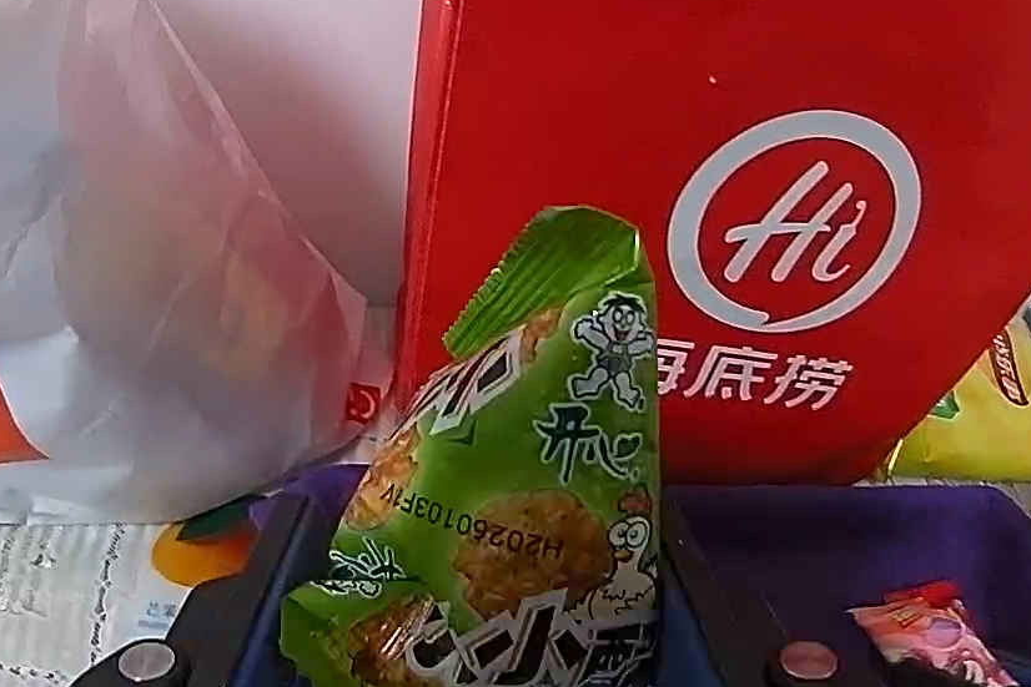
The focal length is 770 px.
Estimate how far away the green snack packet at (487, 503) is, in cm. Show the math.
True size ≈ 4.1 cm
Edges: (345, 511), (658, 494)
Apparent size = √((658 − 345)² + (511 − 494)²) = 313 px
Distance = focal length × true size / apparent size = 770 × 4.1 / 313 = 10.1 cm
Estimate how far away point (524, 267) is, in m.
0.104
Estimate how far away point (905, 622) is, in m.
0.250
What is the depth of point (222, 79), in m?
0.297
